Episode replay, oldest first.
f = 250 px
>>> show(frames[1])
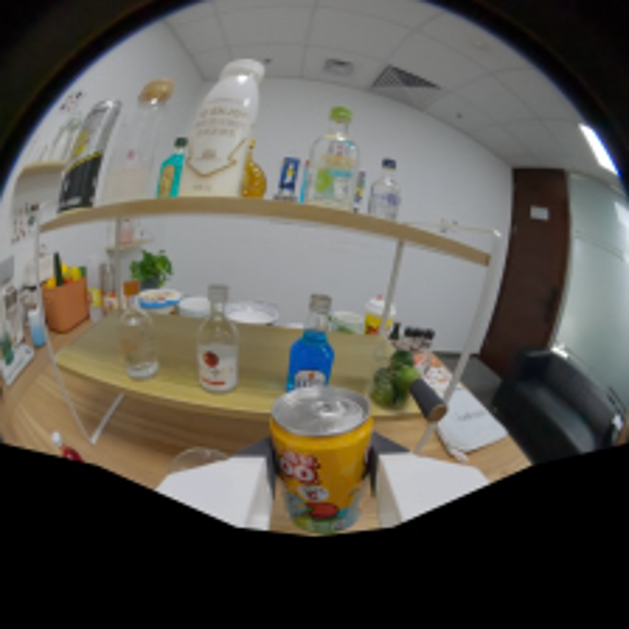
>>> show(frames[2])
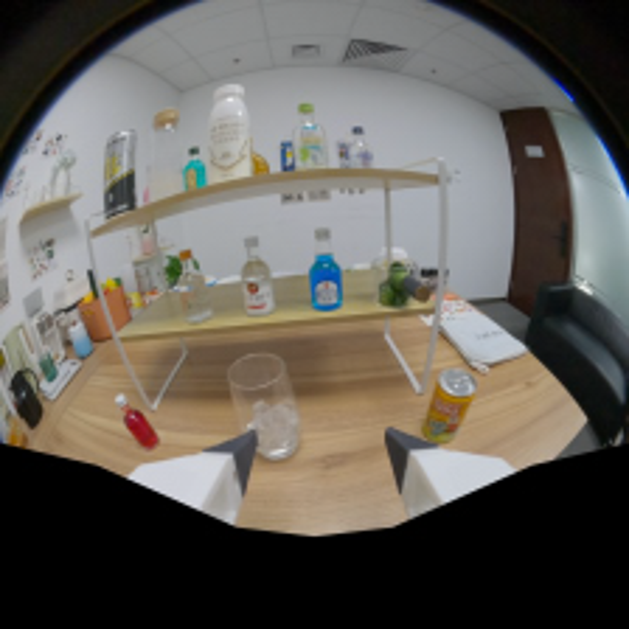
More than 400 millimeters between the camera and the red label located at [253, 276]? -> No.
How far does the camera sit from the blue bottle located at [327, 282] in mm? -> 289 millimeters.
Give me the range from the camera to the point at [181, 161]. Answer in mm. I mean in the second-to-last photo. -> 224 millimeters.
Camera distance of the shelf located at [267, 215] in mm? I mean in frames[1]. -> 146 millimeters.
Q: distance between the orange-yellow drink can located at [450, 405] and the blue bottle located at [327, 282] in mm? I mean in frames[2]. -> 210 millimeters.
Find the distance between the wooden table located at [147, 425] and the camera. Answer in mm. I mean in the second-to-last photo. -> 304 millimeters.
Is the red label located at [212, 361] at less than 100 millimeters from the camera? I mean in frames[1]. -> No.
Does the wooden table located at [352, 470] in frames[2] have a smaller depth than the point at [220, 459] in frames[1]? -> No.
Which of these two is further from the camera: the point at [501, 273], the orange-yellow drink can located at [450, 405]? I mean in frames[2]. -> The point at [501, 273].
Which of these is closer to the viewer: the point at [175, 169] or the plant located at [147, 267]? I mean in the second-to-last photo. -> The point at [175, 169].
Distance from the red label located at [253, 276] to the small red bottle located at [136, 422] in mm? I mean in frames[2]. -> 270 millimeters.
